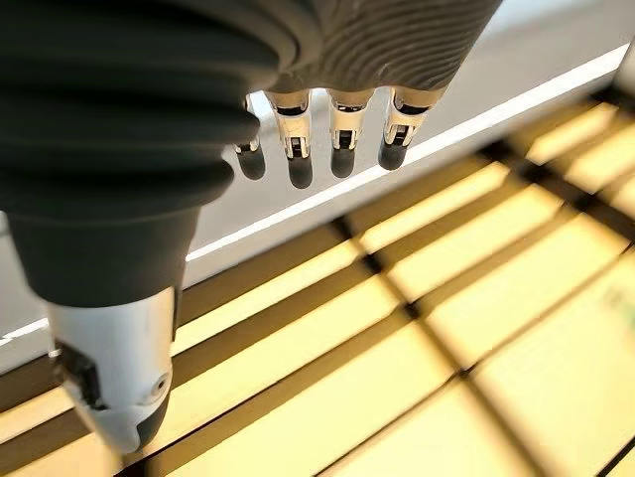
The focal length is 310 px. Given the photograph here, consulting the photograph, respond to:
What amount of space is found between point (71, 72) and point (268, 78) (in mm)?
34

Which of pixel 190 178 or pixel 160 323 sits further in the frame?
pixel 160 323

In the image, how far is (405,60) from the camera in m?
0.085

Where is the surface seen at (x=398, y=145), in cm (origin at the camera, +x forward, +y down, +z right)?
(18.2, -6.2, 5.5)

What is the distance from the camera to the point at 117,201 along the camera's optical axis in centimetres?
6.0

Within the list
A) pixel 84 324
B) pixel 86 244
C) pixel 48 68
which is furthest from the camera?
pixel 84 324

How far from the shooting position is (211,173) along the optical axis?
0.222ft

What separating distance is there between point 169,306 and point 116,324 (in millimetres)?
16

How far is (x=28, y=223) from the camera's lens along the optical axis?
0.067 metres

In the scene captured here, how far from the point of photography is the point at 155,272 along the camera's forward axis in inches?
3.10

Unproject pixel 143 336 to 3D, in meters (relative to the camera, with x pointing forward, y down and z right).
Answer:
(0.104, 0.027, -0.053)

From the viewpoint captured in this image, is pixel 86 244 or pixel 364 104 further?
pixel 364 104

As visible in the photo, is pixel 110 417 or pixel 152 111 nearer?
pixel 152 111

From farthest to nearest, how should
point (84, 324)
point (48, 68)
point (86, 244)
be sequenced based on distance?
point (84, 324) → point (86, 244) → point (48, 68)

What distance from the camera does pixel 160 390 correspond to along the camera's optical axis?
0.402 feet

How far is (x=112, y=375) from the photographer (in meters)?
0.107

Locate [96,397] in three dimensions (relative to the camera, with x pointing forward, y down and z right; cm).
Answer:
(10.9, 5.0, -7.1)

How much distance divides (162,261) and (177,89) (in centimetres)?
3.8

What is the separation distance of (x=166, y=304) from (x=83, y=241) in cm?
3.9

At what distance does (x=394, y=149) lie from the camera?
183 millimetres

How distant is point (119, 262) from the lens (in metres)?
0.074

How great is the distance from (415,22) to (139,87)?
6.3 centimetres

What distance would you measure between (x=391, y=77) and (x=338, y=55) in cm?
2.0
